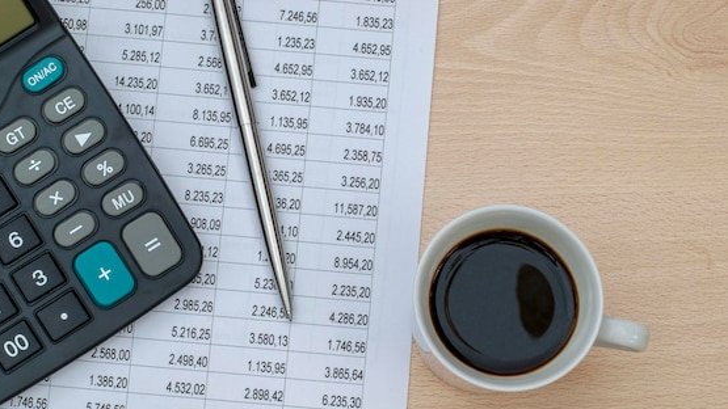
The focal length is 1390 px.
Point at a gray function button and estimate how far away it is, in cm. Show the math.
Position in the image: (152, 244)
Opposite edges: (135, 219), (168, 269)
Size in the image = √((168 − 135)² + (269 − 219)²) = 60 px
Physical size ≈ 2.1 cm
Distance from the camera = focal length × physical size ÷ size in the image = 1390 × 2.1 ÷ 60 = 48.6 cm
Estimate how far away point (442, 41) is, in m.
0.51
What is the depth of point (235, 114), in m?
0.49
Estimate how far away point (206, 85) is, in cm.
50.6
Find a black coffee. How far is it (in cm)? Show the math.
Position in the image: (504, 303)
Opposite edges: (441, 264), (566, 341)
Size in the image = √((566 − 441)² + (341 − 264)²) = 147 px
Physical size ≈ 5.0 cm
Distance from the camera = focal length × physical size ÷ size in the image = 1390 × 5.0 ÷ 147 = 47.3 cm
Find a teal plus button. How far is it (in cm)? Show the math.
Position in the image: (104, 274)
Opposite edges: (87, 251), (121, 299)
Size in the image = √((121 − 87)² + (299 − 251)²) = 59 px
Physical size ≈ 2.1 cm
Distance from the camera = focal length × physical size ÷ size in the image = 1390 × 2.1 ÷ 59 = 49.5 cm
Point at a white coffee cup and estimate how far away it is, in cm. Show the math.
Position in the image: (584, 302)
Opposite edges: (416, 278), (647, 331)
Size in the image = √((647 − 416)² + (331 − 278)²) = 237 px
Physical size ≈ 7.8 cm
Distance from the camera = focal length × physical size ÷ size in the image = 1390 × 7.8 ÷ 237 = 45.7 cm
